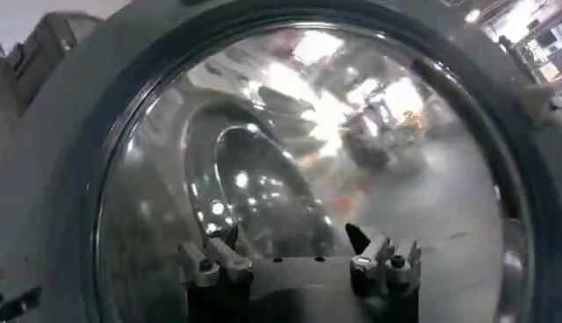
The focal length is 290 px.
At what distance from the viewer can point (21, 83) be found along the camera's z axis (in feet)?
1.29

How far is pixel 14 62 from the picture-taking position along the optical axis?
1.320 ft

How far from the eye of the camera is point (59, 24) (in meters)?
0.45

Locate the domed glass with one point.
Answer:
[307,148]
